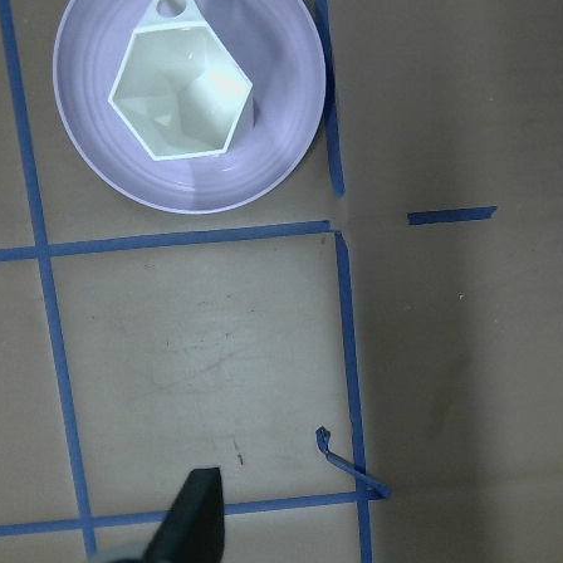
end effector to the plate @ <248, 3> axial (cm) = 30.5
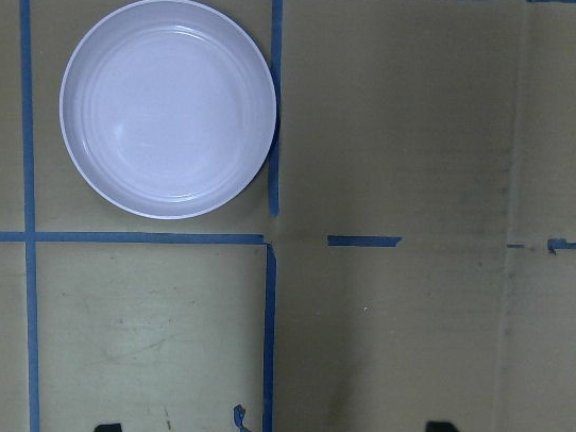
end effector to the plate @ <168, 97> axial (cm) = 33.2
